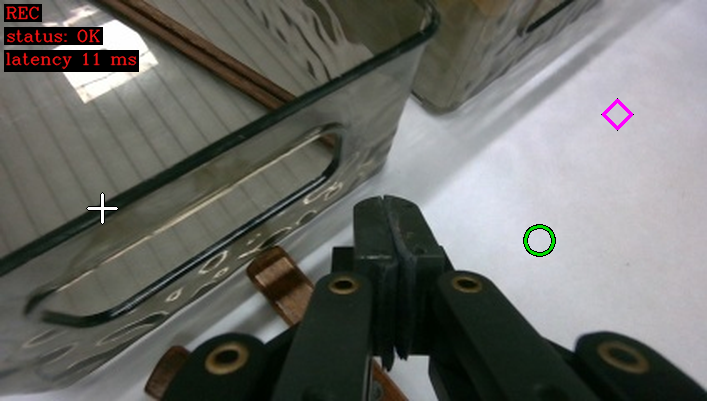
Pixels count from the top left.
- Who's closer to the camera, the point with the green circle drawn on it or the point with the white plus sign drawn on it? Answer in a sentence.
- It looks like the point with the white plus sign drawn on it is nearer.
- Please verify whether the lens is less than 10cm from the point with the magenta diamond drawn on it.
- No.
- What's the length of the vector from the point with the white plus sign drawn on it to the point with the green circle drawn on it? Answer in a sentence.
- It's about 15.3cm.
